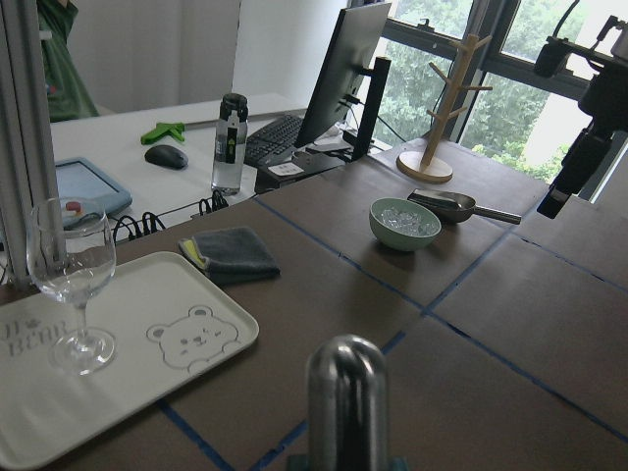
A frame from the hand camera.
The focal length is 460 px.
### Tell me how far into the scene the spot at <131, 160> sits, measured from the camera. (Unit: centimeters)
95.2 cm.

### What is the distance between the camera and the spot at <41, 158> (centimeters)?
52.9 cm.

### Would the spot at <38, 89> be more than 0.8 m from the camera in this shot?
No.

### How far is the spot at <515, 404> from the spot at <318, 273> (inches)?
12.2 in.

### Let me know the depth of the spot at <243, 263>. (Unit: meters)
0.644 m.

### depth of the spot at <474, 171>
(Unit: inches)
42.6 in.

